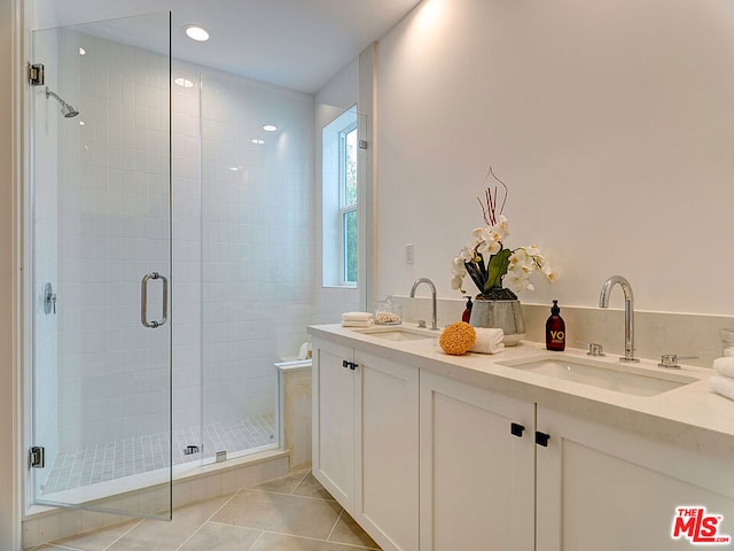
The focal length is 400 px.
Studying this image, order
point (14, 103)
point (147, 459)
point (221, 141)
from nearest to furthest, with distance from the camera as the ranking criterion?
point (14, 103) → point (147, 459) → point (221, 141)

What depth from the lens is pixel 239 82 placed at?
9.43 ft

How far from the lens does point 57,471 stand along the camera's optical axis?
1894 mm

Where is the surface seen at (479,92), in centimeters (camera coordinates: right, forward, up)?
(50, 176, 80)

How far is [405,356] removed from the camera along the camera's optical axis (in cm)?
133

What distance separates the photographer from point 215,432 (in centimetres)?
235

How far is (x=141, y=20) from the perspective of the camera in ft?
6.33

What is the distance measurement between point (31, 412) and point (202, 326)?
0.89m

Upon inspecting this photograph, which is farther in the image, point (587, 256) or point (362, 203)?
point (362, 203)

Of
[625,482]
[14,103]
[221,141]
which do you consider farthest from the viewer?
[221,141]

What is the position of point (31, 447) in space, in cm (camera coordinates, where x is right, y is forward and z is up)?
(-147, 176, -75)

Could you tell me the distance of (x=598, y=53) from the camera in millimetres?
1318

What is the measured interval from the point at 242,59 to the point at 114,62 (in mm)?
824

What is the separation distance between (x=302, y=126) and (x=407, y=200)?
3.26 feet

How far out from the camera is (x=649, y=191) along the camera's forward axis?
3.92 ft

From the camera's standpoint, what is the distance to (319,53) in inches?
104

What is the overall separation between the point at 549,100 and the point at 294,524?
2.07 m

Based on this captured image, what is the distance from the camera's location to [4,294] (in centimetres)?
164

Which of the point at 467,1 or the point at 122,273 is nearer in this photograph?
the point at 467,1

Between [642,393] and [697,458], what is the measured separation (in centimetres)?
46

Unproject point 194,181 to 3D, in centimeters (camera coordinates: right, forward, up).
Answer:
(-119, 275, 64)

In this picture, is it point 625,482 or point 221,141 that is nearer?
point 625,482

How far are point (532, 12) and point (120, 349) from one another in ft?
7.99
